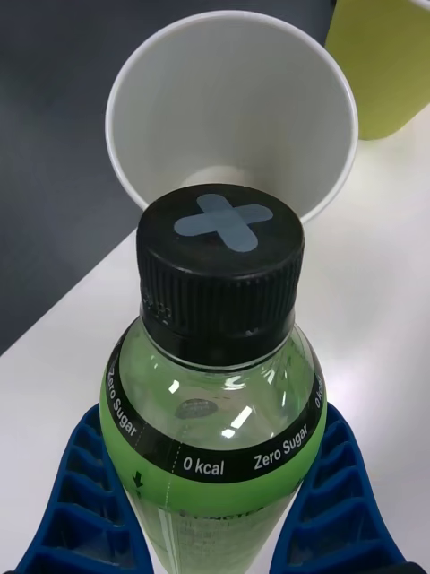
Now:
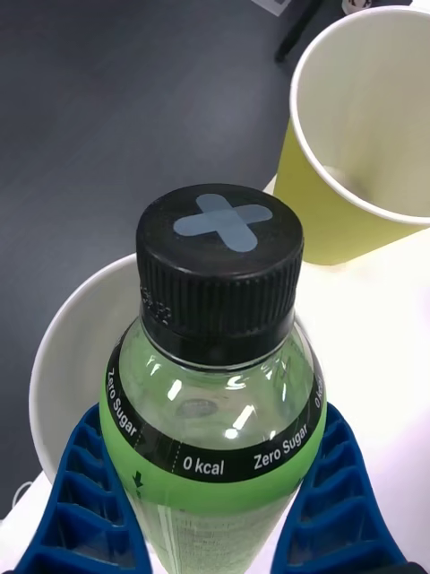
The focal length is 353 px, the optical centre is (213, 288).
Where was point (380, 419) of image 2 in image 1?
[391, 281]
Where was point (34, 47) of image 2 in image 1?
out of view
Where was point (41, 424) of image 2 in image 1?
[111, 132]
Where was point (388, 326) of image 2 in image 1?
[411, 202]
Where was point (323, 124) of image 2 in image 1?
out of view
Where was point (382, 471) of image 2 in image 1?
[386, 326]
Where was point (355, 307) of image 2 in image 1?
[382, 180]
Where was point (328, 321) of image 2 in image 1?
[355, 189]
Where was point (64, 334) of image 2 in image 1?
[135, 77]
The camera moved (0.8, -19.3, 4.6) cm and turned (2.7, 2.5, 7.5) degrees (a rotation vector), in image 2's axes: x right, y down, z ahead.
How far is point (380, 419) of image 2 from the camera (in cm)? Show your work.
In image 1: (391, 281)
Lens distortion: small
Without the rotation = (391, 281) rotated by (-2.7, -2.5, -7.5) degrees = (371, 276)
Shift in y = 276 - 419 = -143 px
Pixels from centre = 276 - 288 = -12 px
Depth = (focal length * move down - pixels from centre * move ahead) / shift = (353 * (-19.3) - (-12) * 4.6) / (-143) = (-6812.9 - (-55.2)) / (-143) = -6757.7 / (-143) = 47.3 cm
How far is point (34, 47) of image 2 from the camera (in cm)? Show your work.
In image 1: out of view, so can't triangulate
Depth by eye ~ 143.9 cm
